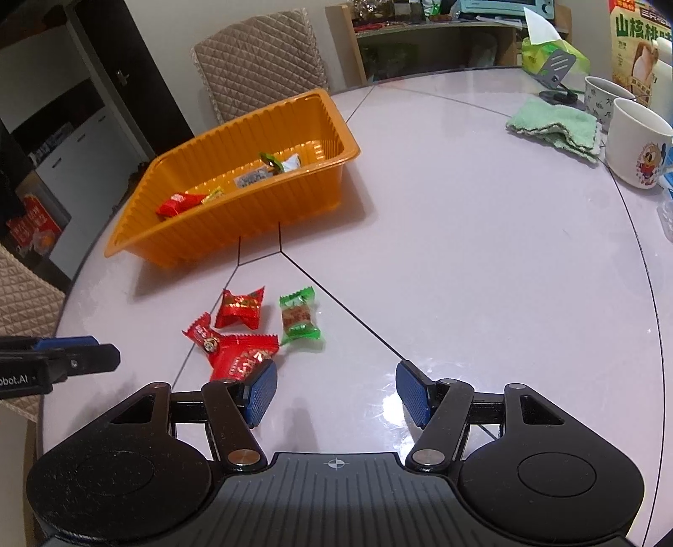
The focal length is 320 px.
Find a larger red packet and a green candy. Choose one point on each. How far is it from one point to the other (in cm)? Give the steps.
Larger red packet: at (244, 357), depth ≈ 19.8 cm
Green candy: at (299, 319), depth ≈ 22.1 cm
Gap across the image ≈ 4.2 cm
Depth gap = 22.1 − 19.8 = 2.3 cm
Distance = √(gap across the image² + depth gap²) = √(4.2² + 2.3²) = 4.8 cm
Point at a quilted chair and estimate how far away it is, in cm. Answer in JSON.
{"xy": [260, 59], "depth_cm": 86.6}
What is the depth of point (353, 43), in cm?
73.5
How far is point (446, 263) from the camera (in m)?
0.24
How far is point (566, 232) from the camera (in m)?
0.22
